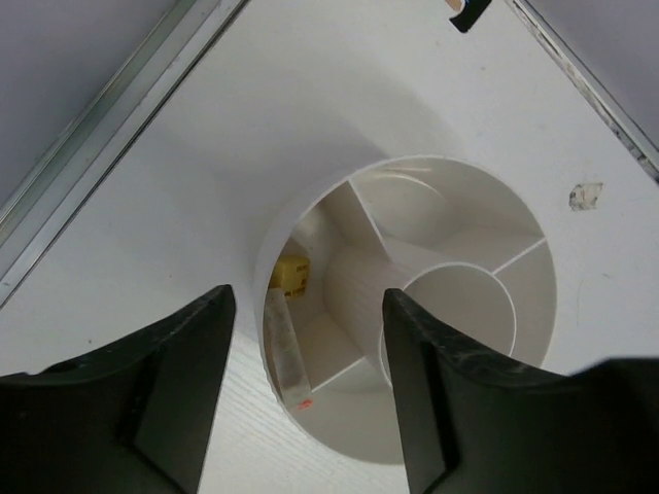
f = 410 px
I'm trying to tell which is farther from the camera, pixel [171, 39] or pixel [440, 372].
My answer is pixel [171, 39].
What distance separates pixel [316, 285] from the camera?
25.4 cm, roughly.
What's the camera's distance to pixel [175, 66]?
24.4 cm, roughly.
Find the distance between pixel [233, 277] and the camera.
Maybe 25.7 cm.
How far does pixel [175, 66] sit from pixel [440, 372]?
roughly 24.1 cm
